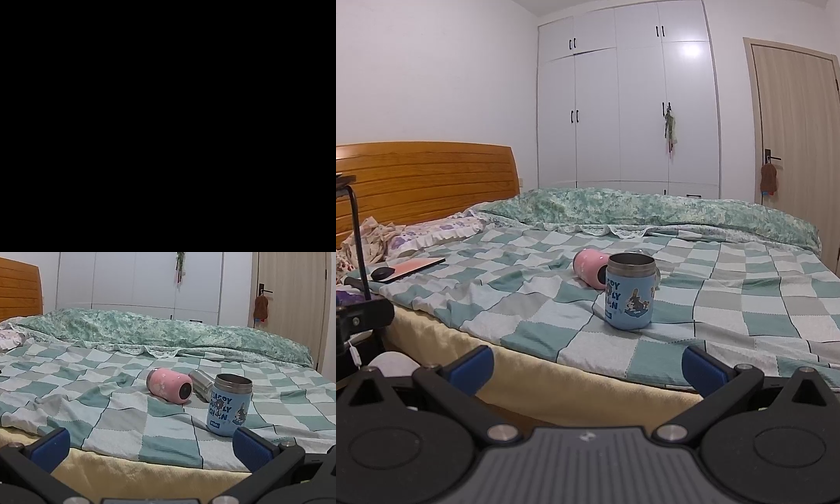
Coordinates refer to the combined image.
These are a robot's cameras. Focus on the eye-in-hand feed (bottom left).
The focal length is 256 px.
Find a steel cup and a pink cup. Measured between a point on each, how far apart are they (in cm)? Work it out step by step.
Steel cup: pixel (201, 382), depth ≈ 73.8 cm
Pink cup: pixel (170, 385), depth ≈ 65.0 cm
Offset in the image plane ≈ 9.8 cm
Depth offset = 73.8 − 65.0 = 8.8 cm
Distance = √(offset in the image plane² + depth offset²) = √(9.8² + 8.8²) = 13.2 cm
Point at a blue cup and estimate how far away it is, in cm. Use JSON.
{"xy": [228, 405], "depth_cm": 47.0}
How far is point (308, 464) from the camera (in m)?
0.081
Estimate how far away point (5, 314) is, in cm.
166.6
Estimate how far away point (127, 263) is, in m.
2.420
